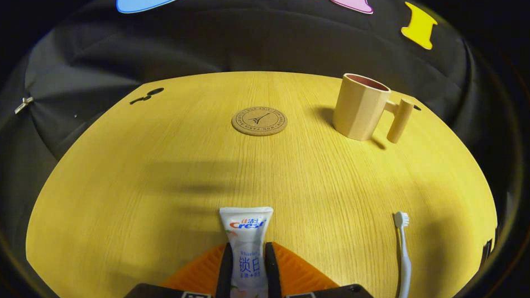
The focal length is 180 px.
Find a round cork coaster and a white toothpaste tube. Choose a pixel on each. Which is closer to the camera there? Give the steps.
Round cork coaster: at (260, 121), depth ≈ 28.3 cm
White toothpaste tube: at (245, 221), depth ≈ 15.0 cm
Depths: 15.0 < 28.3
Answer: white toothpaste tube
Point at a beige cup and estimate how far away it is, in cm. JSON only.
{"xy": [364, 94], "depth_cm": 19.1}
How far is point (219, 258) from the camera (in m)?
0.112
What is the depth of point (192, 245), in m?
0.150
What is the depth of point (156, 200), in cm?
18.0
